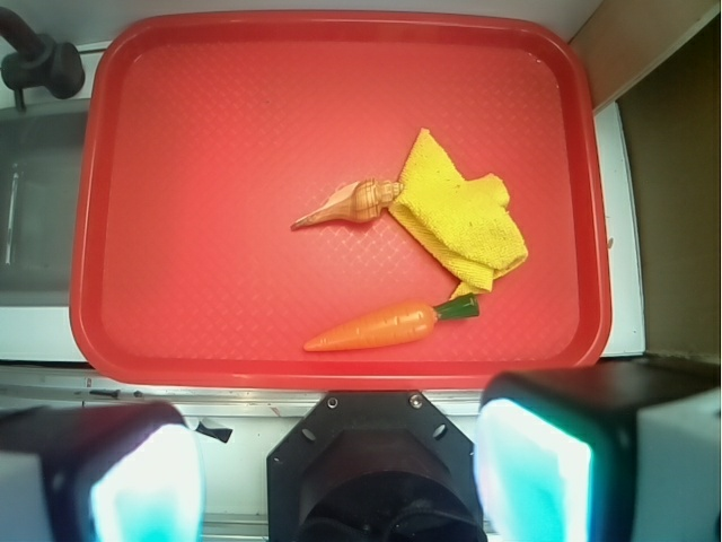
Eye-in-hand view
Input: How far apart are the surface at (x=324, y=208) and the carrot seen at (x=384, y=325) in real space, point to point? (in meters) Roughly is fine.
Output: 0.10 m.
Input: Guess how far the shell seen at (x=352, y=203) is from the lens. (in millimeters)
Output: 265 mm.
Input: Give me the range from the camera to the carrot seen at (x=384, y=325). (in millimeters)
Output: 262 mm.
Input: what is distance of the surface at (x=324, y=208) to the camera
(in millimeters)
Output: 278 mm.
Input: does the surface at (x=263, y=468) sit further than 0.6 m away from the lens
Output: No.
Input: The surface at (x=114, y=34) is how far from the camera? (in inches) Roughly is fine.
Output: 12 in.
